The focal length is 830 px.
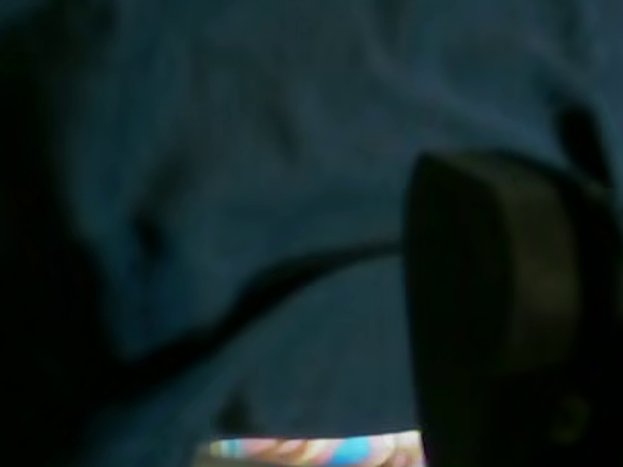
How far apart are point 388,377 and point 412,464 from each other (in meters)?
0.038

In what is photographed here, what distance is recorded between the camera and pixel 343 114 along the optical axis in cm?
19.6

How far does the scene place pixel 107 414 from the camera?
0.131 meters

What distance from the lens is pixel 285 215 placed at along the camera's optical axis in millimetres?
181

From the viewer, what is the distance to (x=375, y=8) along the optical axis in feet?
0.670

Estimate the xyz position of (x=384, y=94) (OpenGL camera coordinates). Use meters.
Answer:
(0.017, 0.034, -0.206)

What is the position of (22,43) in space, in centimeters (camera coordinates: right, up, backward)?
(-4.4, 2.9, -12.4)

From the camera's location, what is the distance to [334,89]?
7.63 inches

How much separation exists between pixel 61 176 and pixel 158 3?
1.70 inches

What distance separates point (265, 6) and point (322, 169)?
3.8 centimetres

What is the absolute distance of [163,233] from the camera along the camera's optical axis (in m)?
0.153

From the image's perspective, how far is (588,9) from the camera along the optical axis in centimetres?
27.6

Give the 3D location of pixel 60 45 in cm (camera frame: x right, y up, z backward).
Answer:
(-3.9, 2.9, -12.7)

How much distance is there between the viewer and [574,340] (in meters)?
0.083

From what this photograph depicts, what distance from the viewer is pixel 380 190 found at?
20.4cm

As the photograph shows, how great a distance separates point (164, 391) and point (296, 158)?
6.7 centimetres
